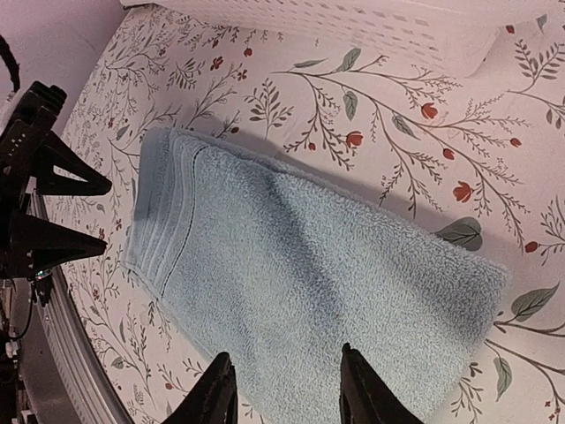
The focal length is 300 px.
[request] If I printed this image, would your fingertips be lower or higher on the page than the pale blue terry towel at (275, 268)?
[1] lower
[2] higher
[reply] [1]
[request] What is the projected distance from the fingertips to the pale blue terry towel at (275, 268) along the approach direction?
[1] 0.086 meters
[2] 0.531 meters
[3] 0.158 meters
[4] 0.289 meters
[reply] [1]
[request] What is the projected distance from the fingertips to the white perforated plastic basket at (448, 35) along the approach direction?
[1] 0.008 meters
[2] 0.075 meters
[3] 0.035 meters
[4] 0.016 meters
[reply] [2]
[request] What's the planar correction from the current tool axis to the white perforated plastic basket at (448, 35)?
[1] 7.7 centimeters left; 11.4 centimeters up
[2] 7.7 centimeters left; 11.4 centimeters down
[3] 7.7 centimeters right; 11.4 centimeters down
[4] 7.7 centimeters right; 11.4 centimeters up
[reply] [4]
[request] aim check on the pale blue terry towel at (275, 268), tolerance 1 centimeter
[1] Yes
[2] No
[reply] [2]
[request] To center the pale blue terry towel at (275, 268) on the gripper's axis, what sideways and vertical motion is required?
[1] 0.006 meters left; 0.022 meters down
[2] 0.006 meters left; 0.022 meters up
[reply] [1]
